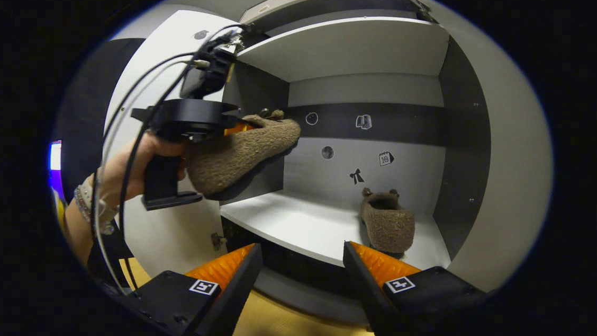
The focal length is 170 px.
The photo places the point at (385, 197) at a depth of 0.28 m.
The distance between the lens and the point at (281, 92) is 0.53 m.
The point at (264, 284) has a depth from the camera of 0.31 m.
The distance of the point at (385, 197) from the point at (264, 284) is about 0.36 m.
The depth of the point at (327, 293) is 0.28 m.
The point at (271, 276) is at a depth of 0.35 m.
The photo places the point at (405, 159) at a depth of 0.38 m.
